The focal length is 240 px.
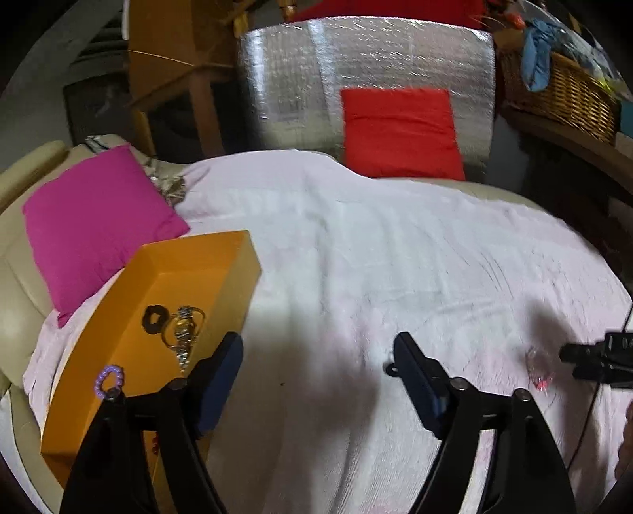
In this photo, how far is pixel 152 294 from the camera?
1.015 feet

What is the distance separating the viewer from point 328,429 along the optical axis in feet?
0.531

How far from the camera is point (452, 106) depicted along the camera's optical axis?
25.59 inches

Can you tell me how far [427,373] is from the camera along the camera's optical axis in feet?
0.243

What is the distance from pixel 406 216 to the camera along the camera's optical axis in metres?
0.395

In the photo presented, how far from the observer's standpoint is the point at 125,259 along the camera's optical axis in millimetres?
383

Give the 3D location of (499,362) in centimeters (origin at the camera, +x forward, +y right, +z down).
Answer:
(17.1, 17.6, 8.8)

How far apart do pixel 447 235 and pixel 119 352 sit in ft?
1.654

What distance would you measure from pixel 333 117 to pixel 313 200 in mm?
579

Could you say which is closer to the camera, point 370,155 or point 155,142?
point 370,155

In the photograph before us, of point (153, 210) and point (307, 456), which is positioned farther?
point (153, 210)

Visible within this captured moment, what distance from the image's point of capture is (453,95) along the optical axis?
2.029 feet

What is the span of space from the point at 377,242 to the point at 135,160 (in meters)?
0.639

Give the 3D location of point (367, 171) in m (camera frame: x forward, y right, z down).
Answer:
(0.671, 0.155, -0.299)

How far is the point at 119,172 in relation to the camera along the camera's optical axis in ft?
1.333

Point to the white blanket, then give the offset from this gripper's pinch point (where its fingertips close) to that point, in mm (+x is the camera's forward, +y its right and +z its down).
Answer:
[396,257], offset (180, 107, -53)

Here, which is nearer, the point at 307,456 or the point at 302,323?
the point at 307,456

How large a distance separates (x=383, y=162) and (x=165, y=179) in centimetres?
62.2
